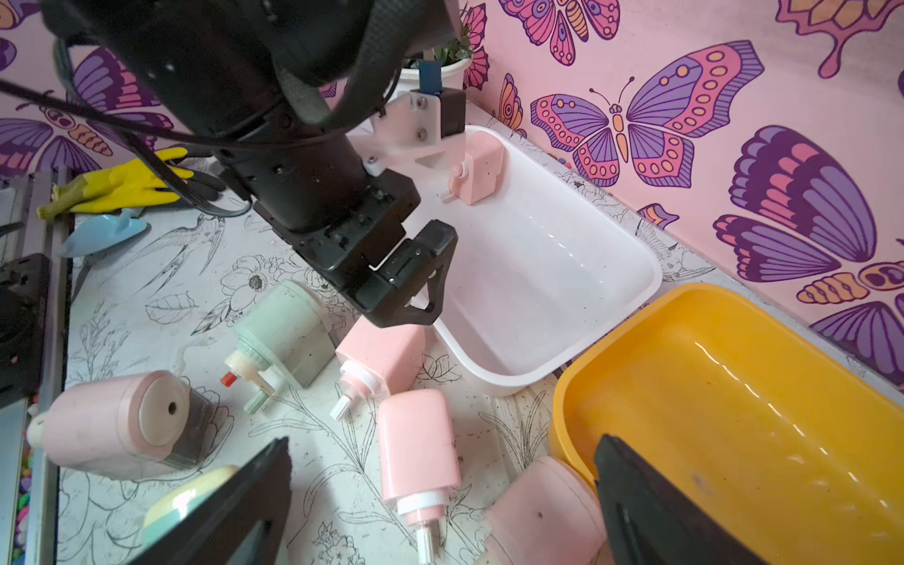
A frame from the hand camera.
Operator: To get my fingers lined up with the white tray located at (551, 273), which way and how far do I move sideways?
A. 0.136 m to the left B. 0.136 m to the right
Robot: B. 0.136 m to the right
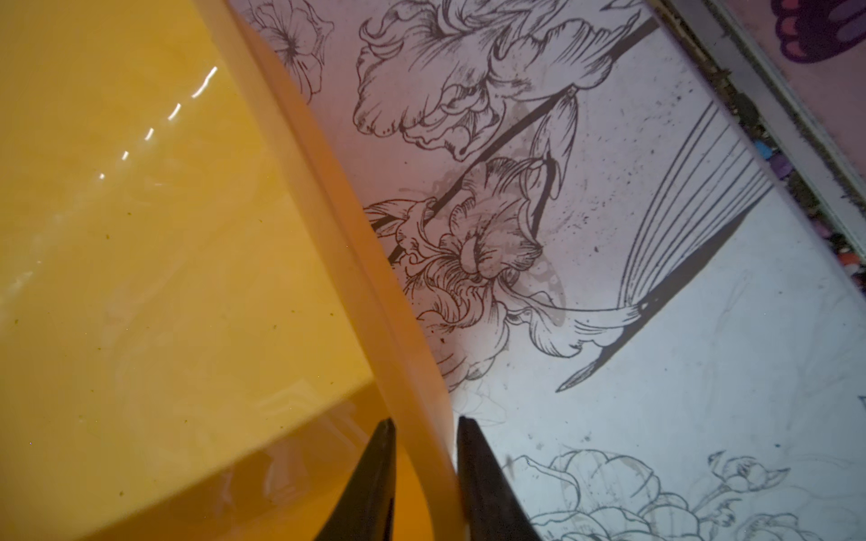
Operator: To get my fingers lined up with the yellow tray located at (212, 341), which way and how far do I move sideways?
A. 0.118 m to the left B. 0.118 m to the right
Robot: A. 0.118 m to the left
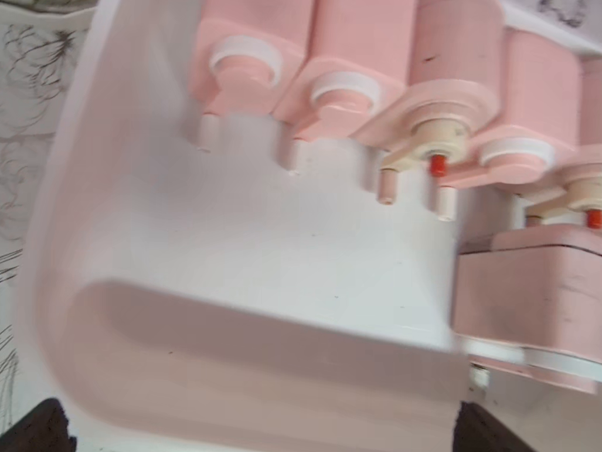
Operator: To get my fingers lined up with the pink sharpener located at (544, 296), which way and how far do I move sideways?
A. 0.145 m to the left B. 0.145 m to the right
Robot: B. 0.145 m to the right
